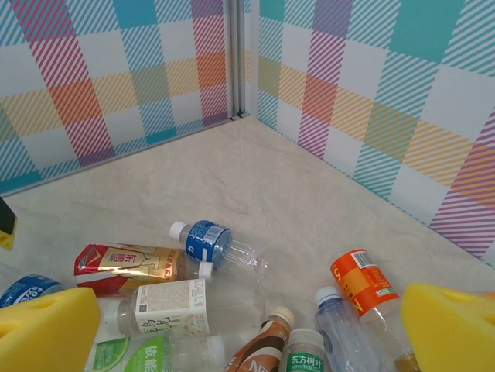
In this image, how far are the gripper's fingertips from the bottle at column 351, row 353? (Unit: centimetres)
That's about 30.3 cm.

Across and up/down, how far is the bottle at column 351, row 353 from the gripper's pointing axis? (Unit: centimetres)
The gripper should go 11.6 cm to the right and 23.6 cm down.

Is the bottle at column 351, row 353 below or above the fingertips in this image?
The bottle at column 351, row 353 appears below the fingertips in the image.

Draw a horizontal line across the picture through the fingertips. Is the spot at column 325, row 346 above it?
No.

